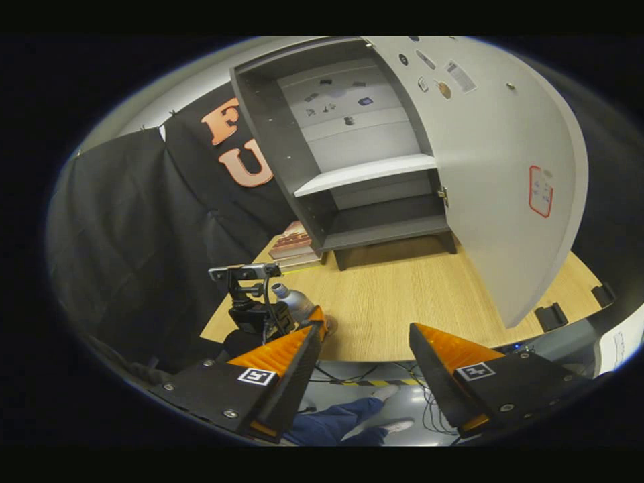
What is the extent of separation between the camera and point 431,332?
109mm

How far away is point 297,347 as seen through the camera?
111 millimetres

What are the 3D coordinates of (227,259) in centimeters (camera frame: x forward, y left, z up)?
(119.1, 61.4, -11.3)

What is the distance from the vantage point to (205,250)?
1122 mm

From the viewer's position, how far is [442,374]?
63mm

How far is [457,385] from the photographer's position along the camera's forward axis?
0.05m

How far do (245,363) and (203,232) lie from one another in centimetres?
118.1

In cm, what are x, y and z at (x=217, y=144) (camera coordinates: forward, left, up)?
(85.1, 61.2, 61.4)

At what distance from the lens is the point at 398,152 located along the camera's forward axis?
2.239ft

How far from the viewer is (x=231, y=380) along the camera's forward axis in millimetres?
60

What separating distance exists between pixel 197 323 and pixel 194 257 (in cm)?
49.6

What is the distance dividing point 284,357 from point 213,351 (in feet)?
1.38

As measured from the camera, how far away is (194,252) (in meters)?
1.11

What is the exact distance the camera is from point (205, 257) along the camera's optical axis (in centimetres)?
116.1

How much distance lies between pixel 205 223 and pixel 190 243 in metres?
0.21

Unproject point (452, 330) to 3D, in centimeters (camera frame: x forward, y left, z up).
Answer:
(33.4, -27.9, -22.0)
